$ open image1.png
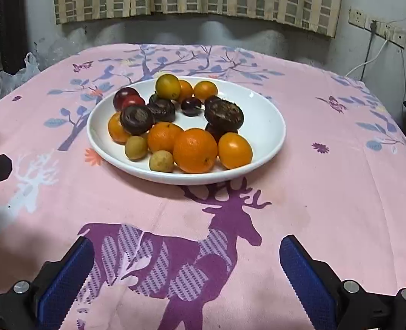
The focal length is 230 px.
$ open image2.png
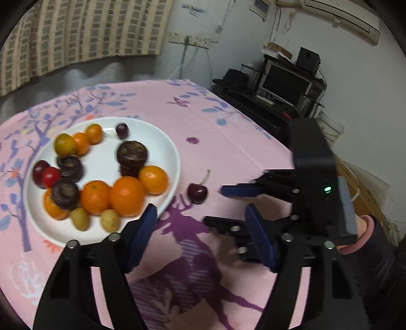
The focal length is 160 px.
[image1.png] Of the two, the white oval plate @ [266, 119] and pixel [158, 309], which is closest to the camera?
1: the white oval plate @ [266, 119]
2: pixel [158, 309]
2

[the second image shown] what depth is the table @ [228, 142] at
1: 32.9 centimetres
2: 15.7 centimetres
1

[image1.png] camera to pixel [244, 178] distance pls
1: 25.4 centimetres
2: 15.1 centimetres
1

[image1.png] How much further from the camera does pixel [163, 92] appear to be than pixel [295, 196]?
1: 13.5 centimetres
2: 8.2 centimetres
2

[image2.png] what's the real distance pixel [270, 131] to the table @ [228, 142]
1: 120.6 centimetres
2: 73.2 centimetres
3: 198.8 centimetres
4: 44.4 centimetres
2

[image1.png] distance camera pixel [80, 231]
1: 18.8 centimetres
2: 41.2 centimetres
1

